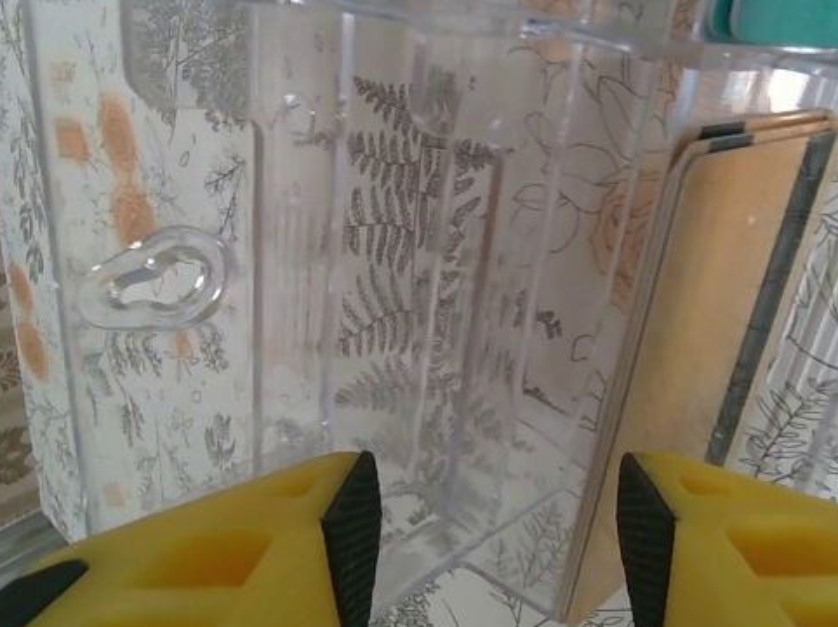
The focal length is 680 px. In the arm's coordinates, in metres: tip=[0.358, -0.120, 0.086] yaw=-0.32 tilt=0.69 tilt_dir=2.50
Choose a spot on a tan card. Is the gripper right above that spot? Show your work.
Tan card: pixel (734, 322)
Where the gripper would land: (697, 326)
Offset right in the picture ~ 0.016 m
Offset up in the picture ~ 0.014 m
Picture right, in the arm's axes = (cos(yaw), sin(yaw)) = (cos(-0.32), sin(-0.32)) = (0.949, -0.315)
Picture up, in the arm's axes = (-sin(yaw), cos(yaw)) = (0.315, 0.949)
Move = offset right * picture right + offset up * picture up = 0.016 * (0.949, -0.315) + 0.014 * (0.315, 0.949) = (0.020, 0.008) m
New position = tip + move = (0.358, -0.120) + (0.020, 0.008) = (0.378, -0.112) m
Distance to move = sqrt(0.020**2 + 0.008**2) = 0.022 m
Lined up (within 0.02 m)? 0.022 >= 0.02, so no
